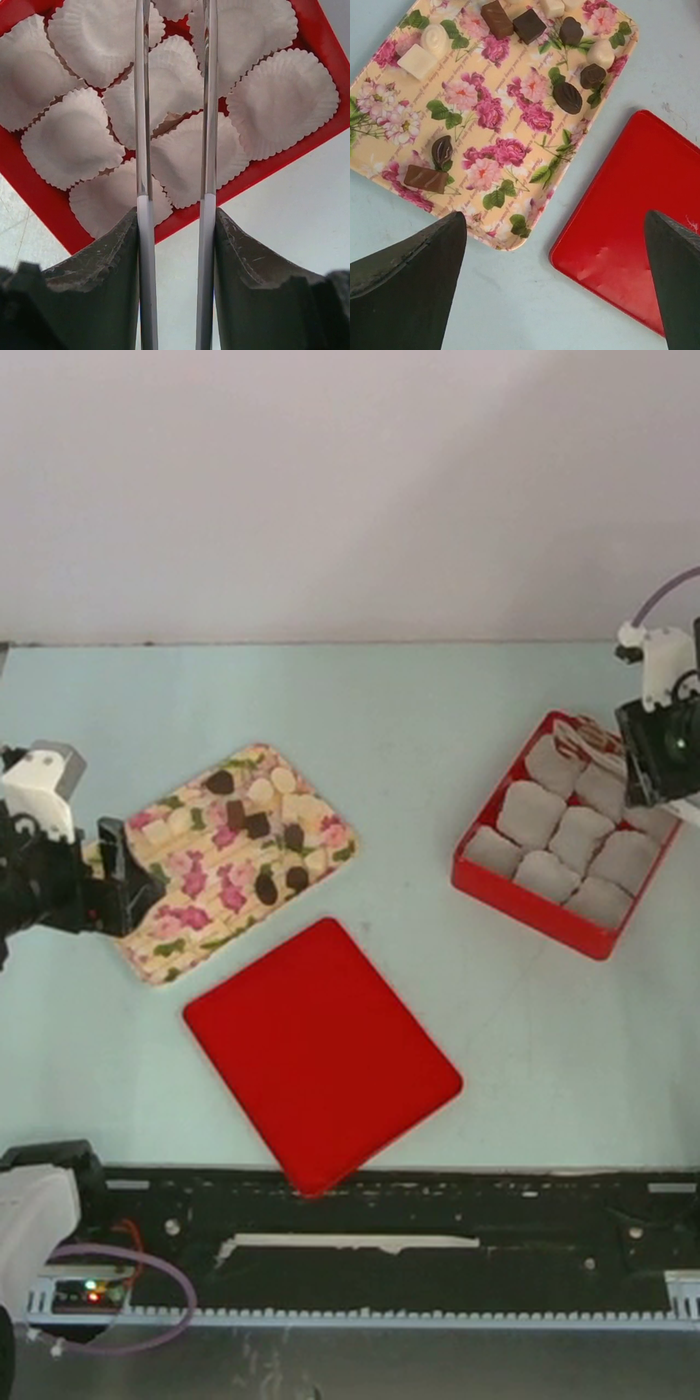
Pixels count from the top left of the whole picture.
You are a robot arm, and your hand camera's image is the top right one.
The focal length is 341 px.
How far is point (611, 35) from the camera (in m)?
0.393
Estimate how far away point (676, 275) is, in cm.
10.9
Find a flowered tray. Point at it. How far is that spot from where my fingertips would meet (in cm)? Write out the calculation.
Where the fingertips would meet: pixel (553, 216), depth ≈ 14.9 cm
Flowered tray: pixel (357, 136), depth ≈ 31.6 cm
Forward = object depth − fingertip depth = 31.6 − 14.9 = 16.7 cm
Right of the fingertips ≈ -18.7 cm
Down from the fingertips ≈ -5.4 cm
Straight-line distance = √(forward² + right² + down²) = √(16.7² + (-18.7)² + (-5.4)²) = 25.6 cm
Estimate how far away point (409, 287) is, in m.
0.092
